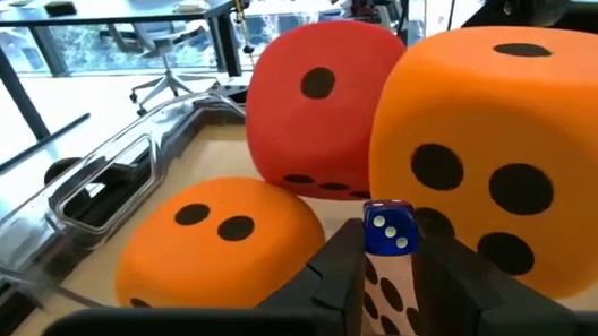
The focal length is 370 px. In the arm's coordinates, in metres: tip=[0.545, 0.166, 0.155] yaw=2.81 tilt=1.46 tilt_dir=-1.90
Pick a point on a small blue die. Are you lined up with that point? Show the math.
Small blue die: at (389, 230)
Going straight down, the gripper lands at: (381, 235)
Gap right in the picture ≈ 0.002 m
Gap up in the picture ≈ -0.006 m
Picture right, in the arm's axes = (cos(yaw), sin(yaw)) = (cos(2.81), sin(2.81)) = (-0.946, 0.326)
Picture up, in the arm's axes = (-sin(yaw), cos(yaw)) = (-0.326, -0.946)
Move = gap right × picture right + gap up × picture up = 0.002 × (-0.946, 0.326) + (-0.006) × (-0.326, -0.946) = (0.000, 0.006) m
New position = tip + move = (0.545, 0.166) + (0.000, 0.006) = (0.545, 0.172) m
Length of the move = √(0.000² + 0.006²) = 0.006 m
Lined up (within 0.02 m)? 0.006 < 0.02, so yes
